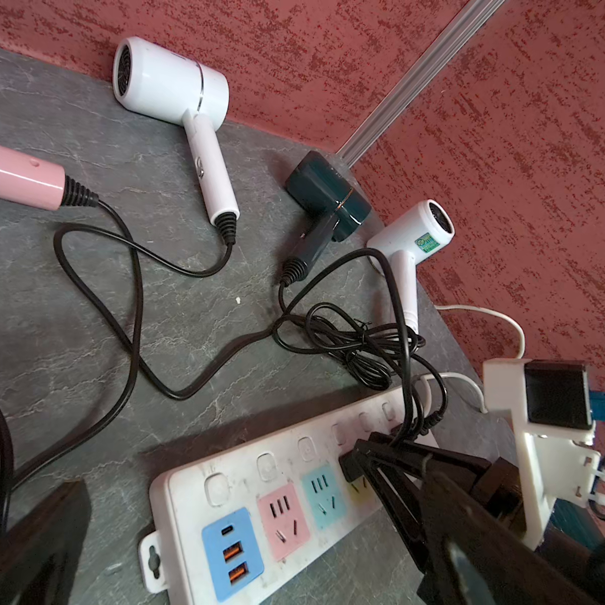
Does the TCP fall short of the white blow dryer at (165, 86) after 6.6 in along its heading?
Yes
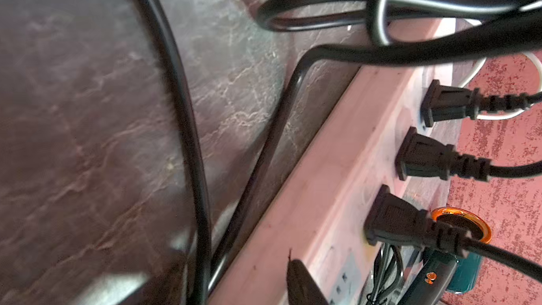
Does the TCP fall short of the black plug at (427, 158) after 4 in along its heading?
No
